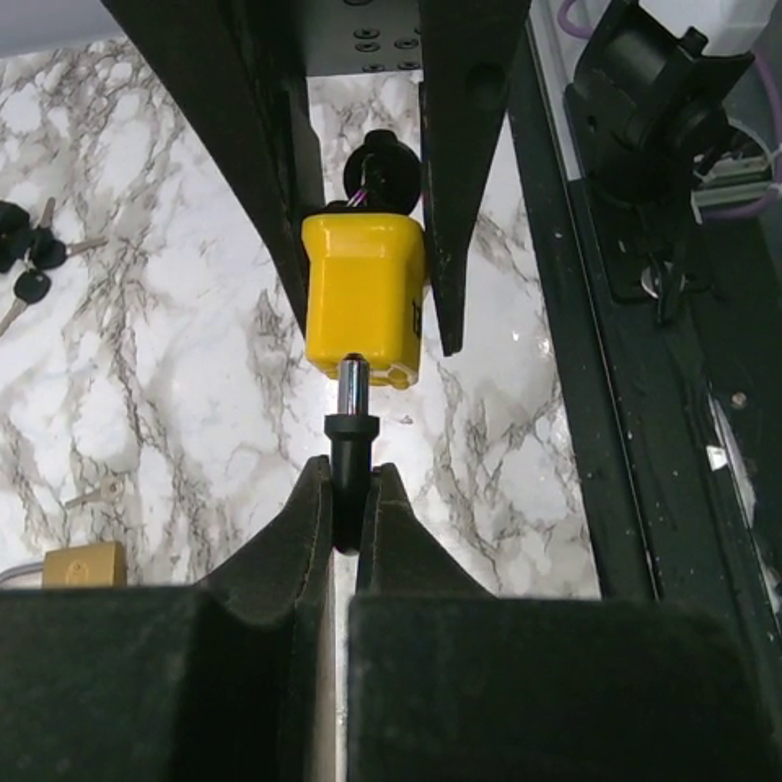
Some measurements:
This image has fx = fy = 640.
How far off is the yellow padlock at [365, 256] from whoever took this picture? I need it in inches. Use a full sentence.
Relative to the camera, the yellow padlock at [365, 256] sits at a depth of 5.6 inches.

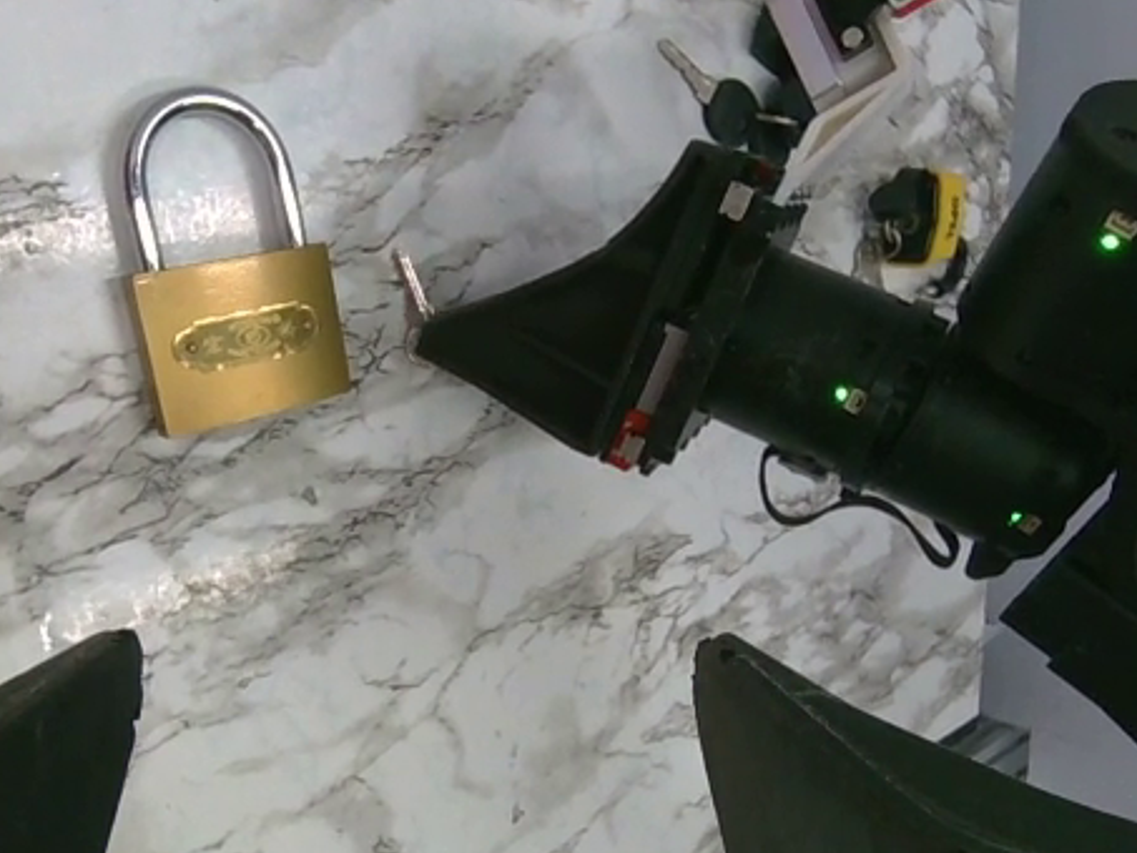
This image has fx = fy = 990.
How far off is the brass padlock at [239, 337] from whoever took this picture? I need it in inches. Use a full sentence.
Relative to the camera, the brass padlock at [239, 337] sits at a depth of 12.0 inches.

